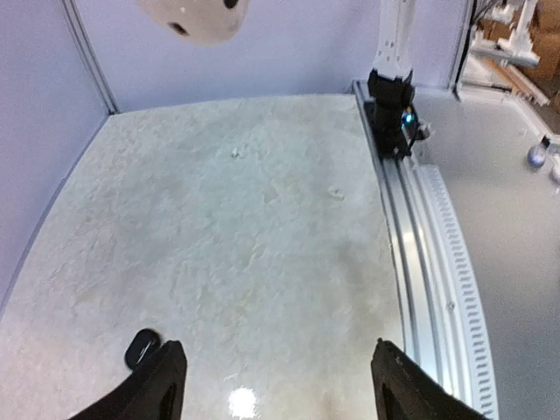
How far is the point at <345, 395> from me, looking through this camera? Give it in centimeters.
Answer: 30.3 cm
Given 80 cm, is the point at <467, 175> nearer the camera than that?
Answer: yes
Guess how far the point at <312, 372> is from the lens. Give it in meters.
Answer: 0.326 m
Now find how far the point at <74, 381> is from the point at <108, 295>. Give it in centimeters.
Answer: 15.2 cm
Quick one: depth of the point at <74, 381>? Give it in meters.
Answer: 0.320 m
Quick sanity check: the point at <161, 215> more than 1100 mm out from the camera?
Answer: no
